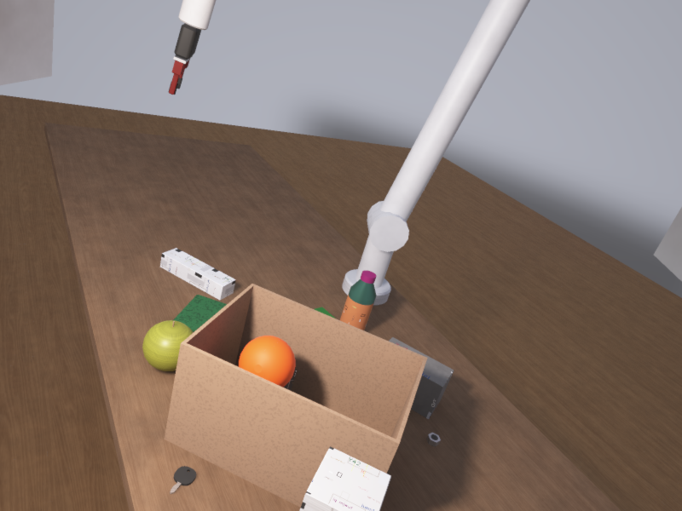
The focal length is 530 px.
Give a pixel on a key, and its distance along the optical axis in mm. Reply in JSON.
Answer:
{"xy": [183, 478], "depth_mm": 703}

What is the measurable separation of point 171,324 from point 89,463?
3.427ft

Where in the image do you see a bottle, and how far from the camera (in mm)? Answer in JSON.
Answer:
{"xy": [360, 301], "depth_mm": 1067}

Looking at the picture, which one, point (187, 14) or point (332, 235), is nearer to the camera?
point (187, 14)

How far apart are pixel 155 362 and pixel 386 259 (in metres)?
0.57

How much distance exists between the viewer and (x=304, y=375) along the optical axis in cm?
88.4

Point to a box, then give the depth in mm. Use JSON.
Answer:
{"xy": [198, 273], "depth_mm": 1104}

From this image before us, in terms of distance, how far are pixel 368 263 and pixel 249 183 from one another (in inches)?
26.72

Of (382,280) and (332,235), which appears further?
(332,235)

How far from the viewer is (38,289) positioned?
2.29 m

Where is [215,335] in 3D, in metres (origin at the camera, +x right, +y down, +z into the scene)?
(-0.183, 0.116, 0.775)

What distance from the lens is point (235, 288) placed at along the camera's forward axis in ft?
3.79

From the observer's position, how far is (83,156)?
1571mm

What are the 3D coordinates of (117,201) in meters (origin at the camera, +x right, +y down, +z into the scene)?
(-0.575, -0.139, 1.371)

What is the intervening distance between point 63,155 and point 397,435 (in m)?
1.35

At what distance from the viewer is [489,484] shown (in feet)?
2.78

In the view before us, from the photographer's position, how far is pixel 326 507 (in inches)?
19.25

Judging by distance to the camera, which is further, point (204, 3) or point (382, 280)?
point (382, 280)

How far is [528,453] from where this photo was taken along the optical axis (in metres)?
0.94

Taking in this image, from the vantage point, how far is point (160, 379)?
85.5cm
